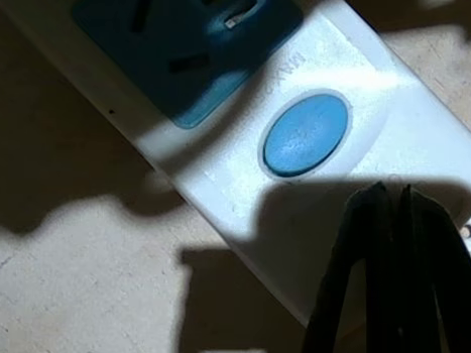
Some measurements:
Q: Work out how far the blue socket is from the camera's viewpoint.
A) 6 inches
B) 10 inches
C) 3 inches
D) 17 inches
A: A
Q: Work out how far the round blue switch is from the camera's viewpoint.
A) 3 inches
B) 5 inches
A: B
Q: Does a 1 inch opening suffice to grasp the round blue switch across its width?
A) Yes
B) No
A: A
